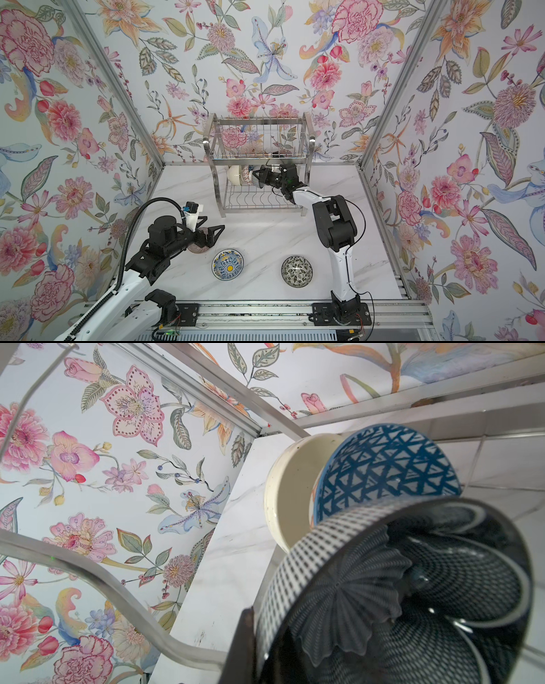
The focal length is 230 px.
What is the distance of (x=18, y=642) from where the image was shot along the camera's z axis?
52.7 centimetres

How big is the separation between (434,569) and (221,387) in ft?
0.739

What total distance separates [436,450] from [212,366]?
0.658 ft

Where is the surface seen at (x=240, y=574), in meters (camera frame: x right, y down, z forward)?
(-0.064, 0.107, 0.454)

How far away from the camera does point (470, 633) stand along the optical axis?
0.117 metres

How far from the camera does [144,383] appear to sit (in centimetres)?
54.1

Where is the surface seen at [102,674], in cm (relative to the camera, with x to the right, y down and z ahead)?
(-45.9, 40.2, 63.4)

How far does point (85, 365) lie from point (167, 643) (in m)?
0.598

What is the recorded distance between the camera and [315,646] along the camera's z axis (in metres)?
0.120

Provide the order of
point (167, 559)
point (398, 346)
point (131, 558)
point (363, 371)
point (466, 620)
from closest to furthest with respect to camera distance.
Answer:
point (466, 620) → point (398, 346) → point (363, 371) → point (131, 558) → point (167, 559)

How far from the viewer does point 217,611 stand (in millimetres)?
473

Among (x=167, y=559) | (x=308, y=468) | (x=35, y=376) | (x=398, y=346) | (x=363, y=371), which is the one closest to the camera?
(x=308, y=468)

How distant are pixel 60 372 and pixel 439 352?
70.2cm

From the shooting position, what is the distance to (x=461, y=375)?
26.3cm

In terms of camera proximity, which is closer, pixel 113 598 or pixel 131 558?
pixel 113 598

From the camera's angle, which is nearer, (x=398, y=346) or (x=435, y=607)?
(x=435, y=607)

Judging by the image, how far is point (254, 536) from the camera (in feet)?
1.525

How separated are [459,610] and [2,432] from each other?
0.753 metres

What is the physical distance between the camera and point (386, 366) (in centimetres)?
30.2

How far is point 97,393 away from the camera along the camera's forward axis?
499 mm

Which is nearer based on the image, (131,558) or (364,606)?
(364,606)

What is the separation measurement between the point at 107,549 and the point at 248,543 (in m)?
0.392

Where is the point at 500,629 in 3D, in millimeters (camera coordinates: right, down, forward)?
(96, 45, 109)
